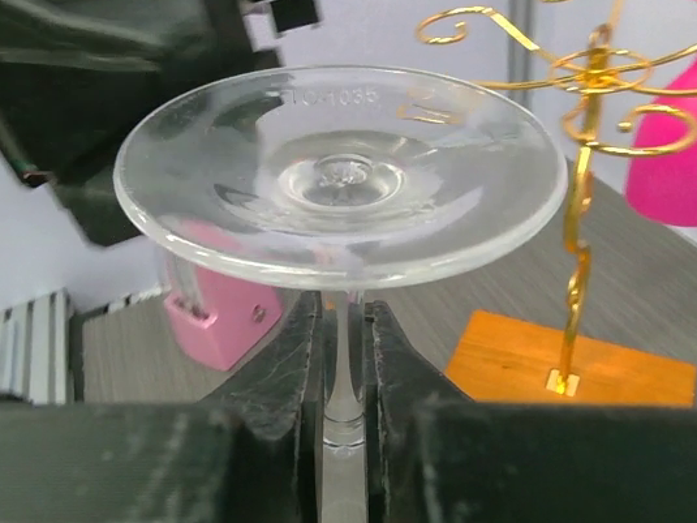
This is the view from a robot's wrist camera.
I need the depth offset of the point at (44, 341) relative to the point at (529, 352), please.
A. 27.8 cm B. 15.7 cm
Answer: B
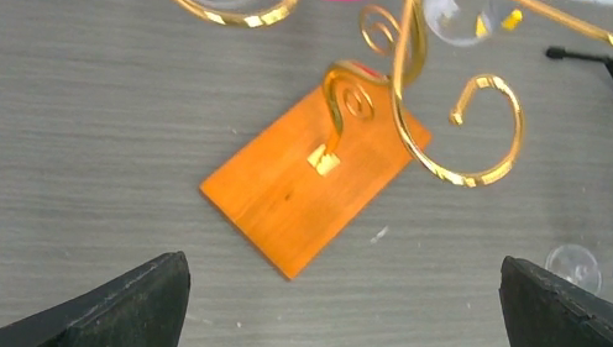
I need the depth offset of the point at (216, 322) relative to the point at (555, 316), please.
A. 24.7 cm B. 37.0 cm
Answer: B
